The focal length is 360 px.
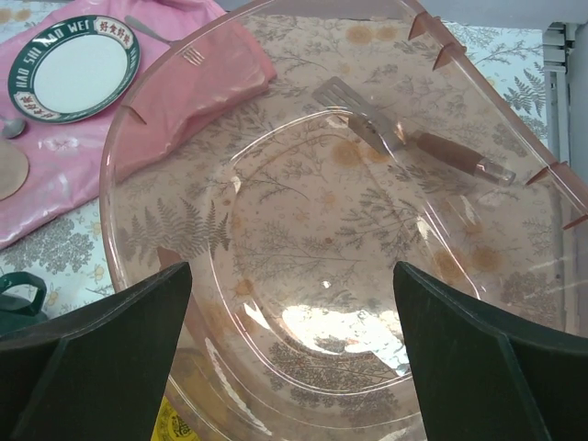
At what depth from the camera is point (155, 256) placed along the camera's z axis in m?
0.429

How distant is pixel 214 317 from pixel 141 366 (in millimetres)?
314

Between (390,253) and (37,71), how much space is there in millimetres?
585

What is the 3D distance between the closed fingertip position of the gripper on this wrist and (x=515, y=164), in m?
0.251

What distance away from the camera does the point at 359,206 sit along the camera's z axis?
17.15 inches

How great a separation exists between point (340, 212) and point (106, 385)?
14.54 inches

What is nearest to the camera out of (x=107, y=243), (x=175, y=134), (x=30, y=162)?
(x=107, y=243)

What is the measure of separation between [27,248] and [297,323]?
35.9 cm

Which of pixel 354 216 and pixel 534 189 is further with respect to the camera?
pixel 354 216

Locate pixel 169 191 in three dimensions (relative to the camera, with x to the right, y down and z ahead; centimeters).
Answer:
(-16.1, -4.3, 46.6)

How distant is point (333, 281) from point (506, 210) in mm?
219

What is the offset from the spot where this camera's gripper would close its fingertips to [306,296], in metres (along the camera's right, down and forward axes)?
(0.015, 0.061, 0.256)

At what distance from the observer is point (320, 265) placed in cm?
41.5

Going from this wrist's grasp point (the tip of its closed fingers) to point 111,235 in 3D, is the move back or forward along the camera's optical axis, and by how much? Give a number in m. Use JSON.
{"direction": "forward", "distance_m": 0.127}

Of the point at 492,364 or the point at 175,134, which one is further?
the point at 175,134

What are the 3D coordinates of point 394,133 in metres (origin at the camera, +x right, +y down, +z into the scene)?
(0.129, -0.117, 0.465)

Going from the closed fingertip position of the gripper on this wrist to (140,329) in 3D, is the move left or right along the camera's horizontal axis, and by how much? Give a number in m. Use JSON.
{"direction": "left", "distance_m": 0.042}

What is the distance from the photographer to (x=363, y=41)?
20.57 inches

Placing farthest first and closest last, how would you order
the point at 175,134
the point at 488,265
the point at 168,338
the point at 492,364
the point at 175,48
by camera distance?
the point at 175,134, the point at 488,265, the point at 175,48, the point at 168,338, the point at 492,364

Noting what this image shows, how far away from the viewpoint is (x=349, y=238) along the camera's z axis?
0.423 meters

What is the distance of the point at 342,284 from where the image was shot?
406 mm

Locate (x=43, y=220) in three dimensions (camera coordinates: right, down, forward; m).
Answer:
(-0.316, -0.006, 0.450)

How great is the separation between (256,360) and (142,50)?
1.561ft

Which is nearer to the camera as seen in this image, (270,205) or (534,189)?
(534,189)

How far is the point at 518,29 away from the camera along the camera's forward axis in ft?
1.655

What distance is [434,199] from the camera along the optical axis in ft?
1.410

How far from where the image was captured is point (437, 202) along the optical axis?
0.428 metres
